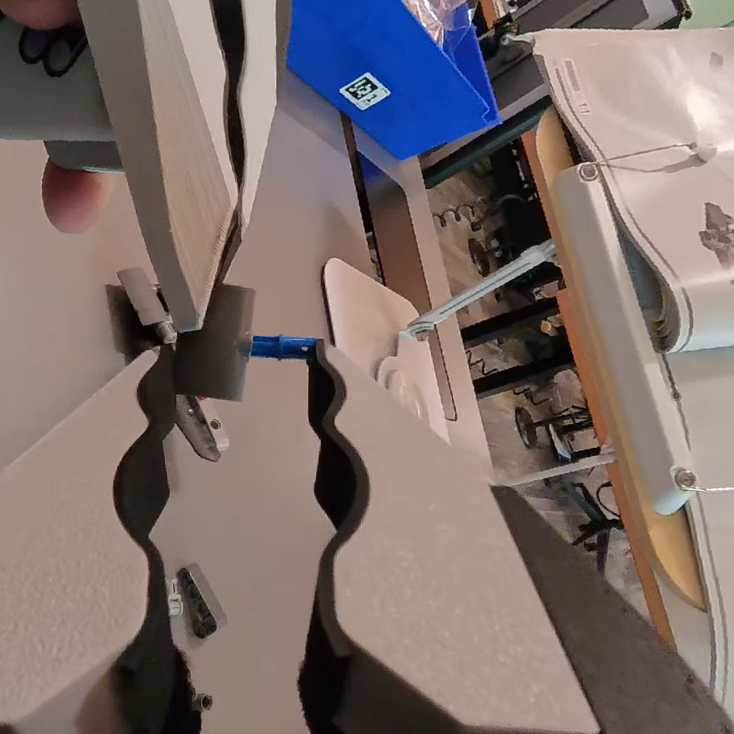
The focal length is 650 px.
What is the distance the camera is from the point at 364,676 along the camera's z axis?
6.8 cm

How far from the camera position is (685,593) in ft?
1.25

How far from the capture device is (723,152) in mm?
485

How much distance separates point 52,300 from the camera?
0.871 ft

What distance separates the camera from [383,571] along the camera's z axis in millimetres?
79

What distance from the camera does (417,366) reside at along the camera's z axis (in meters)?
0.58

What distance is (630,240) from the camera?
42.1 cm

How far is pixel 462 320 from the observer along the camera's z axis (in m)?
3.62
